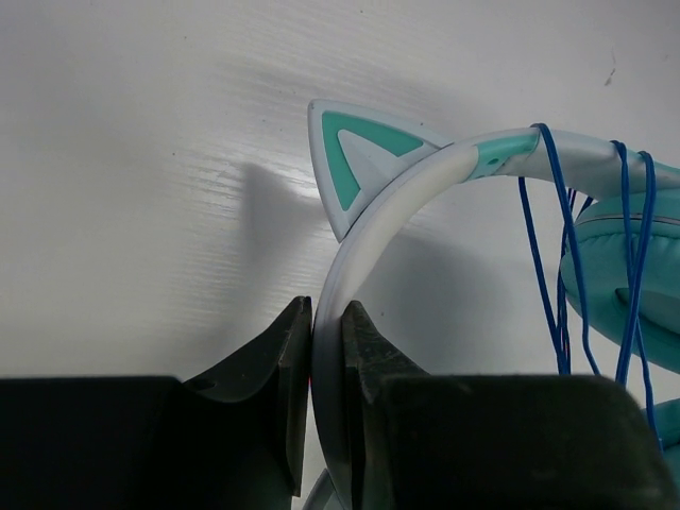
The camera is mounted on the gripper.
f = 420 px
- Out of the teal cat-ear point and the point at (131, 46), which is closer in? Use a full sentence.
- The nearer to the camera, of the teal cat-ear point and the point at (131, 46), is the teal cat-ear point.
- Give a pixel on an ear cup, and its distance along the optical axis in centimeters.
- (597, 268), 15.0 centimetres
- what is distance of the point at (247, 321) to the camera
Report lengths in centimeters. Use a full sentence.
- From where the picture was taken, the point at (247, 321) is about 18.9 centimetres away.
